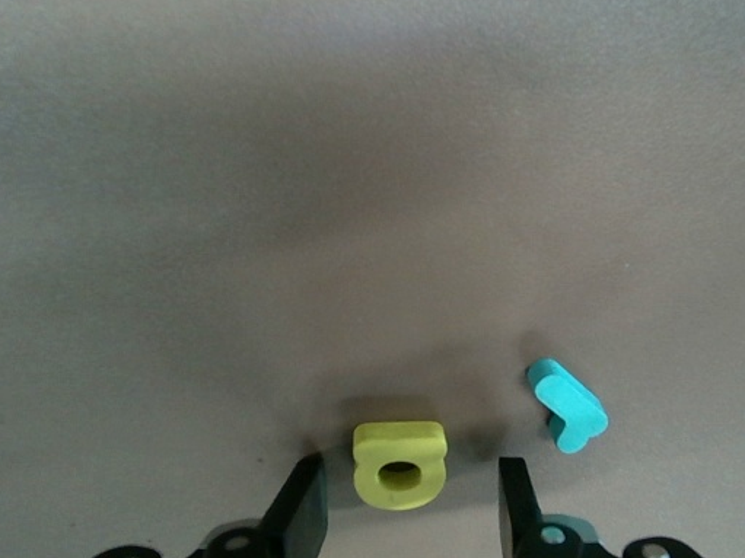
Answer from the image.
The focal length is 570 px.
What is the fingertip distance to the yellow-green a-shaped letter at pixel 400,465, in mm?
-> 14 mm.
